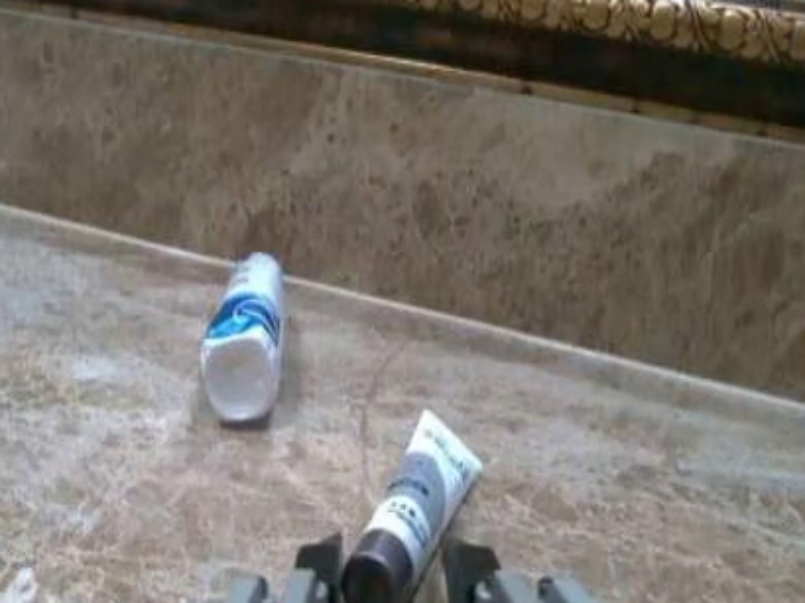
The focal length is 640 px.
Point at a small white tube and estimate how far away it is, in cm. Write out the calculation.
Position in the image: (241, 355)
Opposite edges: (206, 335), (283, 340)
Size in the image = sqrt((283 - 206)^2 + (340 - 335)^2) = 77 px
True size ≈ 3.6 cm
Depth = focal length * true size / size in the image = 640 * 3.6 / 77 = 29.9 cm
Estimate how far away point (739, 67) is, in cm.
38.2
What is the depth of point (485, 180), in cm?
44.2
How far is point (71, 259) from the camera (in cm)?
46.5
